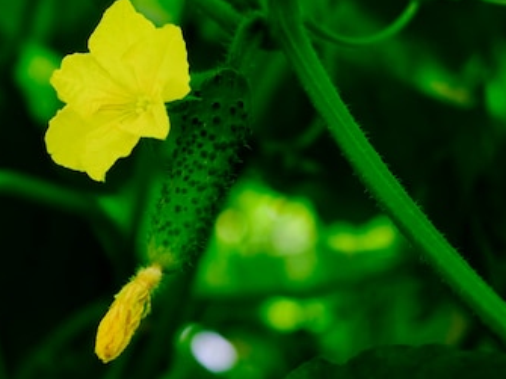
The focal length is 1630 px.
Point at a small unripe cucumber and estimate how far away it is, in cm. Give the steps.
Position in the image: (200, 168)
Opposite edges: (166, 269), (231, 70)
Size in the image = sqrt((231 - 166)^2 + (269 - 70)^2) = 209 px
True size ≈ 5.3 cm
Depth = focal length * true size / size in the image = 1630 * 5.3 / 209 = 41.3 cm
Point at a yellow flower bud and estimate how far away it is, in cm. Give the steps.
Position in the image: (126, 313)
Opposite edges: (100, 358), (154, 266)
Size in the image = sqrt((154 - 100)^2 + (358 - 266)^2) = 107 px
True size ≈ 2.6 cm
Depth = focal length * true size / size in the image = 1630 * 2.6 / 107 = 39.6 cm
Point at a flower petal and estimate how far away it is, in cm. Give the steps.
Position in the image: (88, 141)
Opposite edges: (46, 136), (133, 145)
Size in the image = sqrt((133 - 46)^2 + (145 - 136)^2) = 87 px
True size ≈ 2.2 cm
Depth = focal length * true size / size in the image = 1630 * 2.2 / 87 = 41.2 cm
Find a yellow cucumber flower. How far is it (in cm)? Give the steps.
Position in the image: (117, 91)
Opposite edges: (68, 168), (168, 24)
Size in the image = sqrt((168 - 68)^2 + (168 - 24)^2) = 175 px
True size ≈ 4.3 cm
Depth = focal length * true size / size in the image = 1630 * 4.3 / 175 = 40.1 cm
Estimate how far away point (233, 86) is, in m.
0.43
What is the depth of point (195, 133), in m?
0.42
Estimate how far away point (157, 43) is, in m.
0.40
